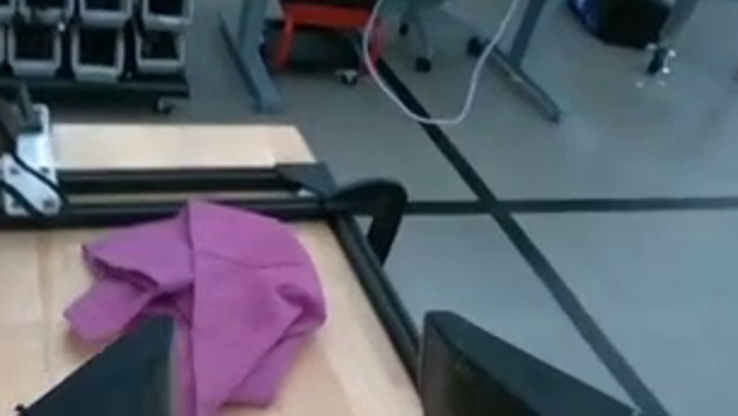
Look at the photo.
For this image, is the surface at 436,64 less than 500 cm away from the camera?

Yes.

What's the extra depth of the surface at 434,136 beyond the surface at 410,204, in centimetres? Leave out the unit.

39

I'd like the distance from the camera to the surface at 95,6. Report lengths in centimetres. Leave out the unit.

226

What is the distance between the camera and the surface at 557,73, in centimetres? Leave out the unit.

360

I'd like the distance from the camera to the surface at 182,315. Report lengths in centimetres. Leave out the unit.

64

